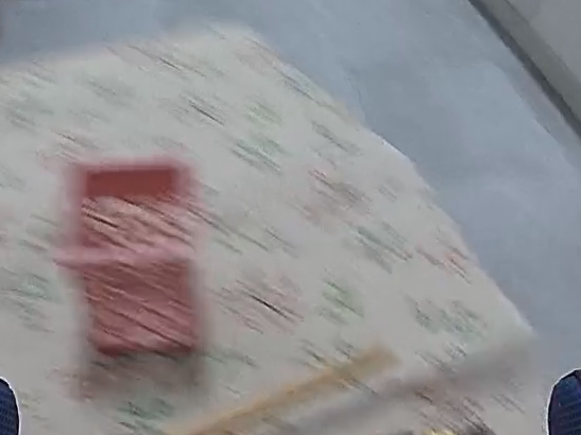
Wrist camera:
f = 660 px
The true length of the pink perforated plastic holder, not its pixel size, is 0.118 m.
